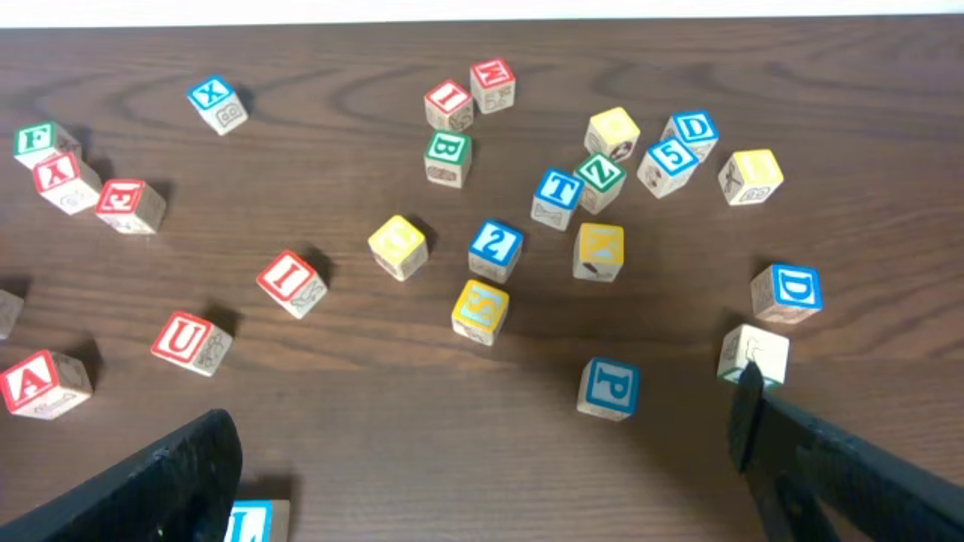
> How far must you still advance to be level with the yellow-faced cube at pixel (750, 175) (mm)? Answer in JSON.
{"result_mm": 295}
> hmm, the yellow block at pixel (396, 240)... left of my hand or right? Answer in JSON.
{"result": "left"}
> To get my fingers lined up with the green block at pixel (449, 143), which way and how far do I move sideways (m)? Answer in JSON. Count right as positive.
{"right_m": -0.024}
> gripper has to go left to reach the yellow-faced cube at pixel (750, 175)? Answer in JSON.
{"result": false}
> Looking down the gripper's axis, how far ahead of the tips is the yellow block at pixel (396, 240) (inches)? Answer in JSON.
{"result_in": 9.8}
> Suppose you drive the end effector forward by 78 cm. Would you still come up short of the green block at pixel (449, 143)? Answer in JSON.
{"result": false}
